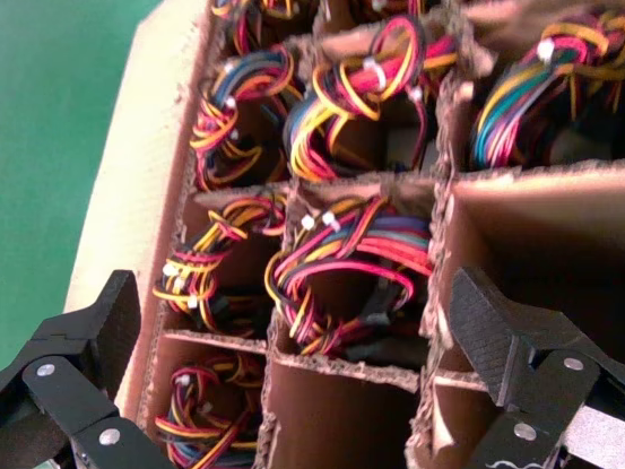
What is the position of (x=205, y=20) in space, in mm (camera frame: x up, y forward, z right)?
(147, 337, -75)

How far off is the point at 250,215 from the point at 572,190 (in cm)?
15.4

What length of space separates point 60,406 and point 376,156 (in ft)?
1.030

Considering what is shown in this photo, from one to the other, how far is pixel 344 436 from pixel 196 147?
0.198 m

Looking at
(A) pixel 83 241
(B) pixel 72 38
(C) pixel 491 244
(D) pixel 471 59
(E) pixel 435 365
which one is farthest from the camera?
(B) pixel 72 38

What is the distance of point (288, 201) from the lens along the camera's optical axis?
27.5cm

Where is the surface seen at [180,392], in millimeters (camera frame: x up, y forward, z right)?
(-92, 277, -77)

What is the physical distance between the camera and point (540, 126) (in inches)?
11.29

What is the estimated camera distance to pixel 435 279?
0.730 ft

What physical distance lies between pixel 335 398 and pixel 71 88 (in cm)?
205.5

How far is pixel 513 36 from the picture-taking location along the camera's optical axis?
0.870 feet

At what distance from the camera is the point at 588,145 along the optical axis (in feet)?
0.957

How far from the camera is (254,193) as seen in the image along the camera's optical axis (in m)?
0.283

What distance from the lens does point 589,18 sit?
0.798 ft

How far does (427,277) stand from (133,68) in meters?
0.319

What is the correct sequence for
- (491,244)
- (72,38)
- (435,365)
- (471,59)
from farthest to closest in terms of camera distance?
1. (72,38)
2. (491,244)
3. (471,59)
4. (435,365)

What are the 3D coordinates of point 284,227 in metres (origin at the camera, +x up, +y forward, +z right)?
(0.004, 0.270, -0.016)

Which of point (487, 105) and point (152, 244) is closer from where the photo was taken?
point (487, 105)

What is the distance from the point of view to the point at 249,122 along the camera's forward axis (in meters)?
0.343

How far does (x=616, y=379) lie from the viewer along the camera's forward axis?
0.108 m

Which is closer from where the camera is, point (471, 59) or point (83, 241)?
point (471, 59)

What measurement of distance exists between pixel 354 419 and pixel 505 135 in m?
0.190

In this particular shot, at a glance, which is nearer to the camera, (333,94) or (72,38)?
(333,94)
